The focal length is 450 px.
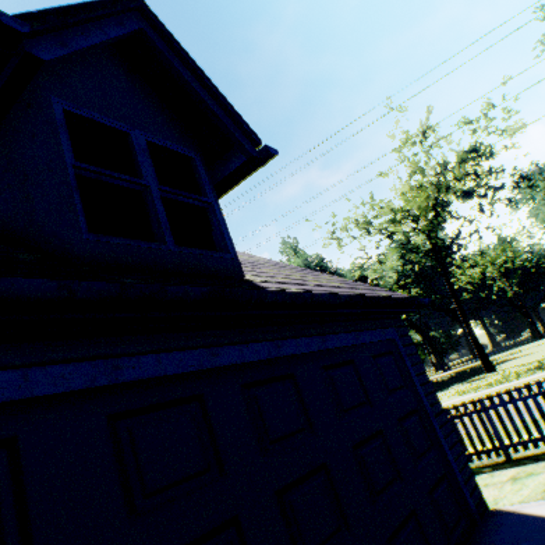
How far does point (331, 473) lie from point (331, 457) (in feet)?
0.51

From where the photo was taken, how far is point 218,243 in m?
5.14

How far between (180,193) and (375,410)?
363 cm

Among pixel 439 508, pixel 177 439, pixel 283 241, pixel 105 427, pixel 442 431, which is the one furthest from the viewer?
pixel 283 241

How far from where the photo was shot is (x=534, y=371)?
85.6 ft

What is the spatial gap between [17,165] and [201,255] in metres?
1.93

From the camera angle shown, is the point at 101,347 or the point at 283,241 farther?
the point at 283,241

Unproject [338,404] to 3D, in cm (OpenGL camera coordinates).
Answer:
(73, -150, -512)

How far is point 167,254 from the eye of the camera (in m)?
4.23

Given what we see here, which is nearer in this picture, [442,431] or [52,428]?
[52,428]

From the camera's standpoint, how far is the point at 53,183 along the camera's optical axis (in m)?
3.64

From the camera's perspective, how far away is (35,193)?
12.5ft

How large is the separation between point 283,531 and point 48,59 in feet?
13.6

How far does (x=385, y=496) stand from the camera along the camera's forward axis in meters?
5.02

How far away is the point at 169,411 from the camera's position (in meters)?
3.21

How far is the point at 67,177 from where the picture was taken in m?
3.66

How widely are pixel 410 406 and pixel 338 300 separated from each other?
101 inches

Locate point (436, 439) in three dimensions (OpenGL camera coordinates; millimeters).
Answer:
(2463, -2524, -6922)

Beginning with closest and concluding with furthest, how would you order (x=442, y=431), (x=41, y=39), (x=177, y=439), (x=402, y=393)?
1. (x=177, y=439)
2. (x=41, y=39)
3. (x=402, y=393)
4. (x=442, y=431)

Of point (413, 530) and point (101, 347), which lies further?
point (413, 530)

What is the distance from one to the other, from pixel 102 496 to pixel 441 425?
5976 mm

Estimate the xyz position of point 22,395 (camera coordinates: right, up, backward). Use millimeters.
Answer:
(-1396, -682, -2410)

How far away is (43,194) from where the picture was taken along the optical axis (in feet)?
12.2
